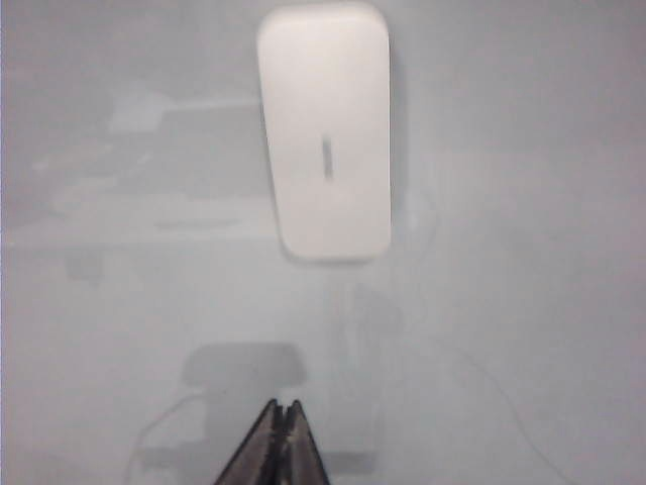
Taking depth into account, the spot at 34,448 and the spot at 434,201 are 0.364 metres apart.
Depth comparison of the spot at 118,380 and the spot at 32,205: the farther is the spot at 118,380.
The depth of the spot at 379,73 is 0.212 metres.
The distance between the lens and the spot at 416,121 is 0.244 metres.
The photo places the spot at 438,293 at a depth of 0.285 metres.
